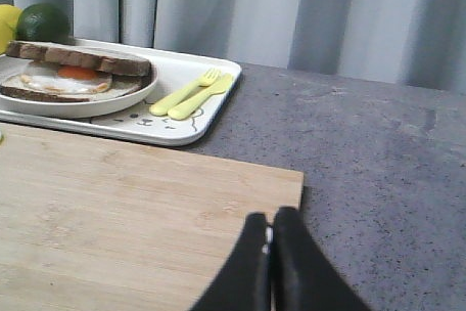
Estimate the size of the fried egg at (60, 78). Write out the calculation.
Physical span ≈ 9.8 cm
Opposite edges: (21, 74), (110, 85)
Span in pixels = sqrt((110 - 21)^2 + (85 - 74)^2) = 90 px
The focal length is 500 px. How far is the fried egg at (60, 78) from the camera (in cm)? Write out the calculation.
Depth = focal length * physical span / span in pixels = 500 * 9.8 / 90 = 54.4 cm
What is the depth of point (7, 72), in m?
0.602
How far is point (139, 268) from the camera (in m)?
0.323
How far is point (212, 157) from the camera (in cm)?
46.1
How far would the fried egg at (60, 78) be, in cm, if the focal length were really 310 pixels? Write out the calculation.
Depth = focal length * physical span / span in pixels = 310 * 9.8 / 90 = 33.8 cm
